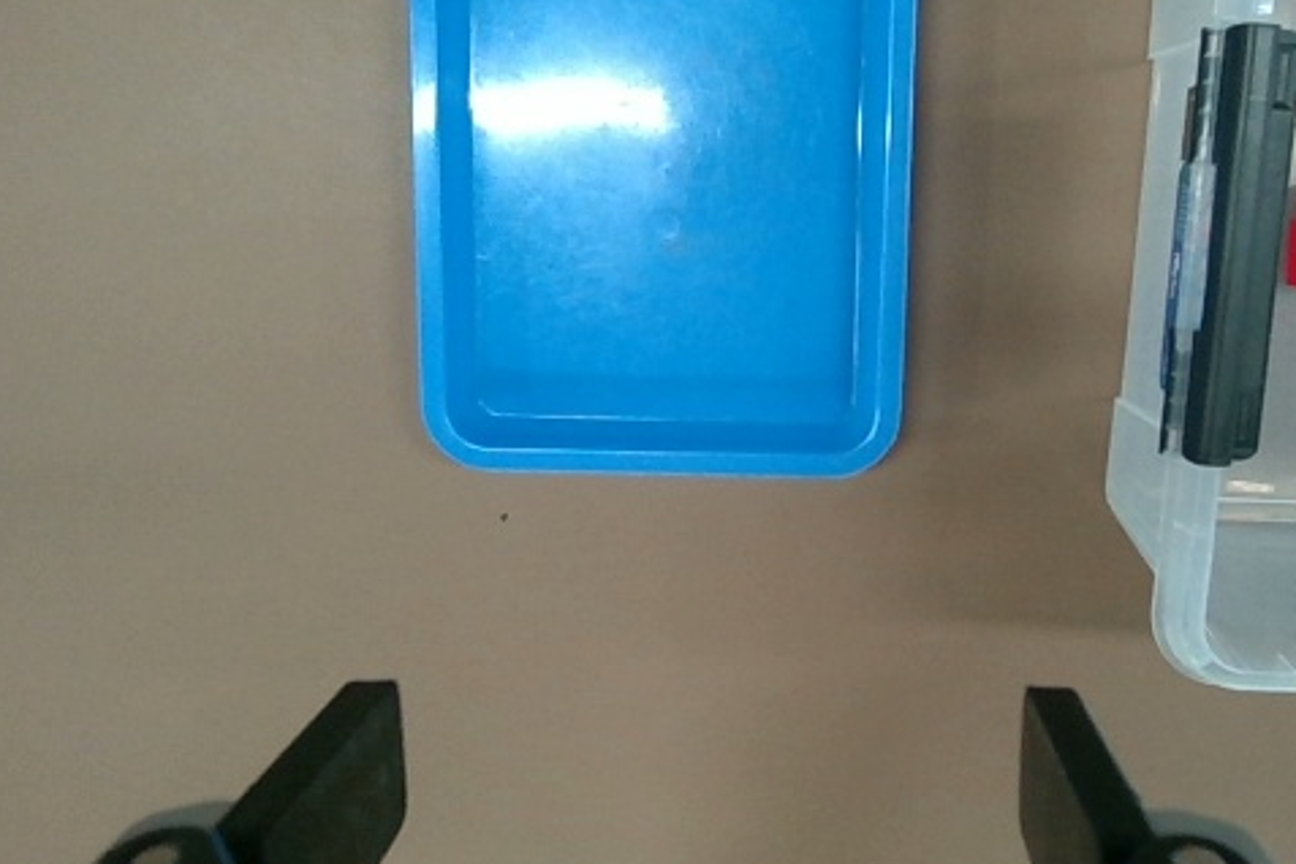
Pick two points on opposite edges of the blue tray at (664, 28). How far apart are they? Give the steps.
True span ≈ 26.1 cm
Edge pixels: (417, 153), (909, 162)
Apparent span = √((909 - 417)² + (162 - 153)²) = 492 px
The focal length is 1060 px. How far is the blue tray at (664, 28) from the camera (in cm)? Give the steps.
Depth = focal length · true span / apparent span = 1060 · 26.1 / 492 = 56.2 cm
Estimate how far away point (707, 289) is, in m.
0.597
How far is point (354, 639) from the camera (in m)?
0.629
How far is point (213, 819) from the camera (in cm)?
11.8
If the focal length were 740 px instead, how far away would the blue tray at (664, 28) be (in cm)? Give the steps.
Depth = focal length · true span / apparent span = 740 · 26.1 / 492 = 39.3 cm
